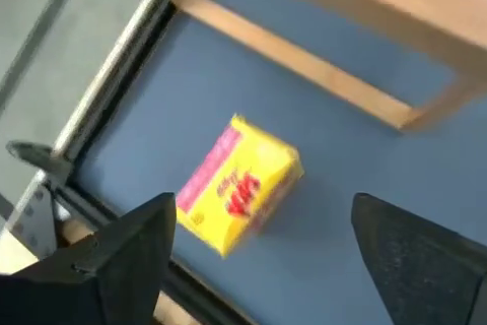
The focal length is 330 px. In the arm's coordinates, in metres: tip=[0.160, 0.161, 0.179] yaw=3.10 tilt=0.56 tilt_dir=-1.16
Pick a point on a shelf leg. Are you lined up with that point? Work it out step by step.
Shelf leg: pixel (334, 70)
Going straight down, the gripper lands at: (303, 202)
Offset right in the image ~ 0.030 m
Offset up in the image ~ 0.108 m
Image right, in the arm's axes = (cos(yaw), sin(yaw)) = (cos(3.10), sin(3.10)) = (-0.999, 0.042)
Image up, in the arm's axes = (-sin(yaw), cos(yaw)) = (-0.042, -0.999)
Move = offset right * image right + offset up * image up = 0.030 * (-0.999, 0.042) + 0.108 * (-0.042, -0.999) = (-0.035, -0.107) m
New position = tip + move = (0.160, 0.161) + (-0.035, -0.107) = (0.125, 0.054) m
Distance to move = sqrt((-0.035)**2 + (-0.107)**2) = 0.113 m
Lined up (within 0.02 m)? 0.113 >= 0.02, so no
